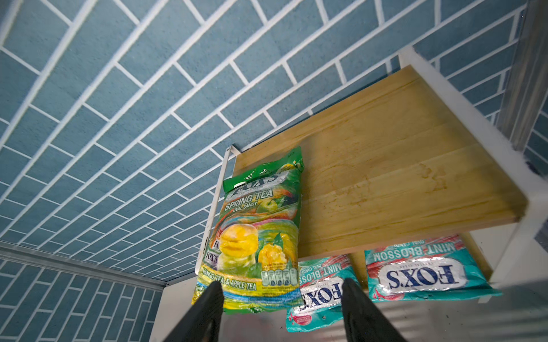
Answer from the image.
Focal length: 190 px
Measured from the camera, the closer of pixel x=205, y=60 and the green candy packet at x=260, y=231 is the green candy packet at x=260, y=231.
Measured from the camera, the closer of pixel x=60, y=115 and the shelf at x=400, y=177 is the shelf at x=400, y=177.
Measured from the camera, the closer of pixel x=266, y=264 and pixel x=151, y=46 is pixel x=266, y=264.
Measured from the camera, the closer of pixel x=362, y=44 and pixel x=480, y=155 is pixel x=480, y=155.
